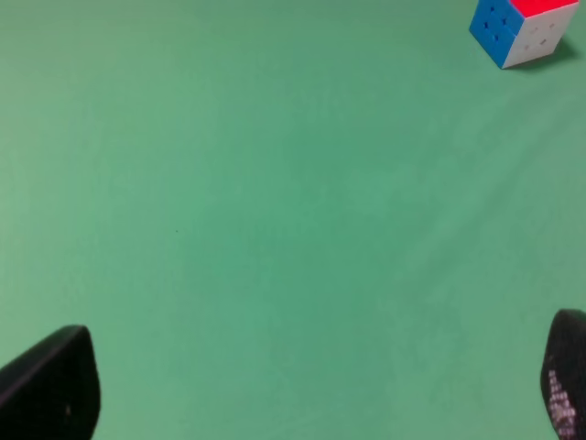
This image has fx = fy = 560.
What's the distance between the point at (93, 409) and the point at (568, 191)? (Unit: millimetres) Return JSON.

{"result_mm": 411}

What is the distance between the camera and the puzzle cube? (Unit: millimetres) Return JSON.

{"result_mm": 464}

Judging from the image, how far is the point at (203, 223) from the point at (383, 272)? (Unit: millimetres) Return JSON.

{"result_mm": 133}

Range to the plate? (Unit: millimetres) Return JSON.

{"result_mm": null}

